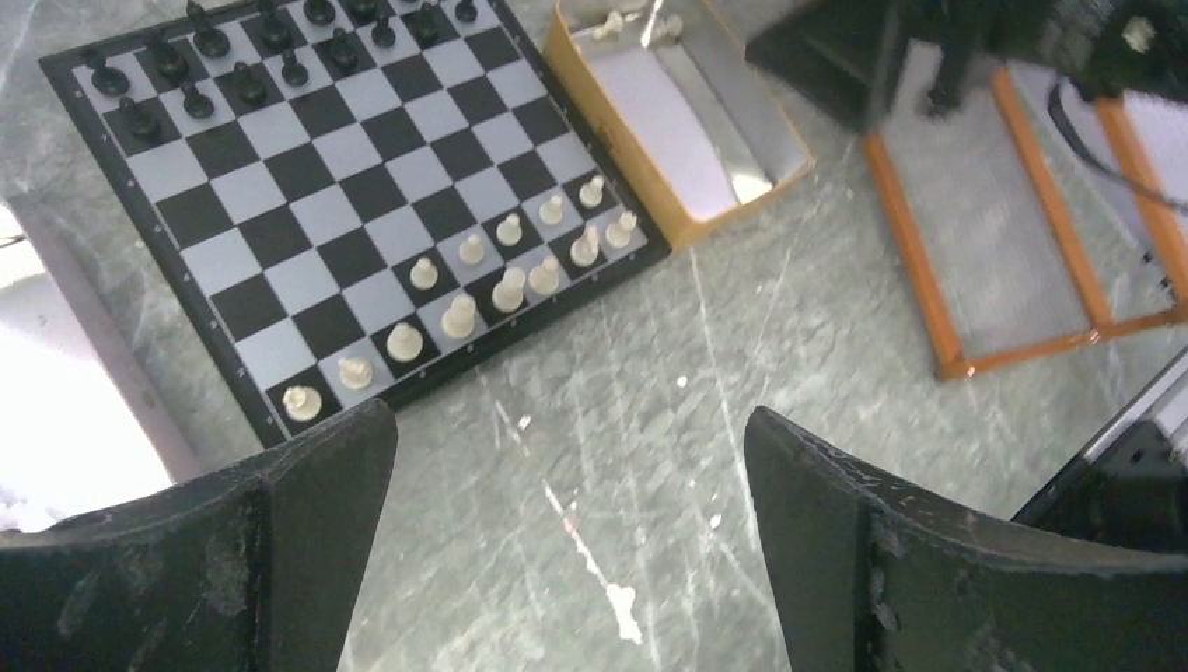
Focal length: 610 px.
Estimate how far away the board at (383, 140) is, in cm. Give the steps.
Physical span ≈ 28.2 cm
Edges: (162, 271), (536, 51)
Apparent span = √((536 - 162)² + (271 - 51)²) = 434 px
Distance = focal length × physical span / apparent span = 610 × 28.2 / 434 = 39.6 cm
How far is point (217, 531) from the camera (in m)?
0.08
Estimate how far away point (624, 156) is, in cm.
42.0
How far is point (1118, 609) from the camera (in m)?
0.05
